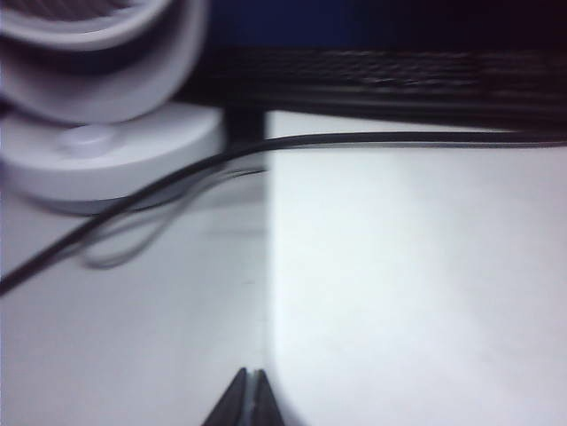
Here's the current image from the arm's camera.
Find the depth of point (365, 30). 19.5 inches
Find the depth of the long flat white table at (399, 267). 8.3 inches
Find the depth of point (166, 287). 10.2 inches
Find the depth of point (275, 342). 6.9 inches
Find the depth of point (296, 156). 12.0 inches
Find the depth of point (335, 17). 19.2 inches
